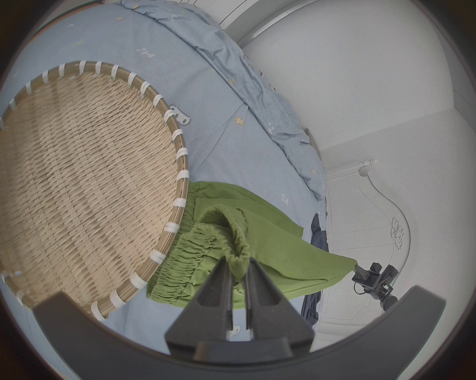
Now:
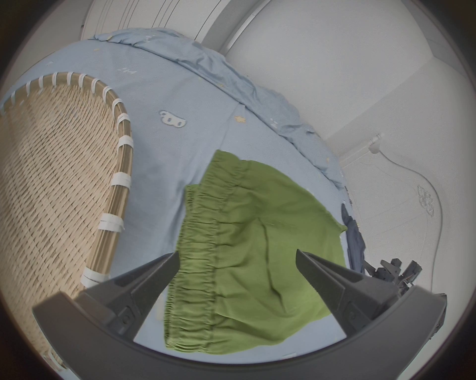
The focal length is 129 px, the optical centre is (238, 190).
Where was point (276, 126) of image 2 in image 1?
[272, 132]
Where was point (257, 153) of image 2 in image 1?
[245, 157]
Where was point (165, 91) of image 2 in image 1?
[177, 83]
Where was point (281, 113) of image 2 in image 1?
[280, 120]
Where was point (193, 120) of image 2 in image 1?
[197, 118]
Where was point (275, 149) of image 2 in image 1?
[264, 154]
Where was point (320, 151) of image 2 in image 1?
[308, 163]
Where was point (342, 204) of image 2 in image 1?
[316, 214]
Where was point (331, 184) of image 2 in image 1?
[311, 194]
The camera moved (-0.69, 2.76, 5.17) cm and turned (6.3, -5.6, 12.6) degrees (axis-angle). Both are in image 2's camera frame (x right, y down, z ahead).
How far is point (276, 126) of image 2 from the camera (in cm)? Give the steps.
Match in image 1: (272, 132)
Lens distortion: too large to triangulate
Depth by eye: about 43.1 cm
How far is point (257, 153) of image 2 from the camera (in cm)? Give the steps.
Match in image 1: (245, 157)
Lens distortion: small
With the camera's turn undone = (245, 157) rotated by (-6.3, 5.6, -12.6) degrees = (252, 169)
Parallax in y = 169 - 153 = 16 px
Pixels from centre = 169 - 190 = -21 px
Depth = (focal length * move down - pixels from centre * move ahead) / parallax = (129 * 2.76 - (-21) * 5.17) / 16 = (356.04 - (-108.57)) / 16 = 464.61 / 16 = 29.0 cm
